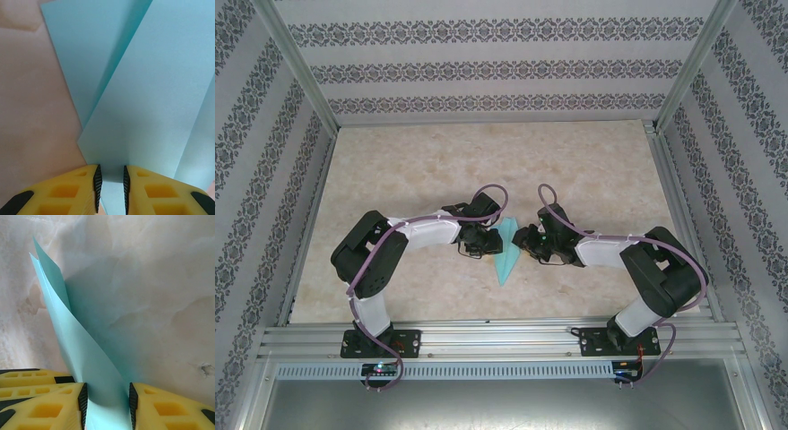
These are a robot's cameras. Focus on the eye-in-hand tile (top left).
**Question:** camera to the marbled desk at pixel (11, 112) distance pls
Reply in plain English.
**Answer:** Close to 69 millimetres.

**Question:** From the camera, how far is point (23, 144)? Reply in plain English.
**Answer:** It's 74 millimetres away.

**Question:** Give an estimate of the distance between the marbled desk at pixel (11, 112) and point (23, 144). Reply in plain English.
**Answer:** Best guess: 15 millimetres.

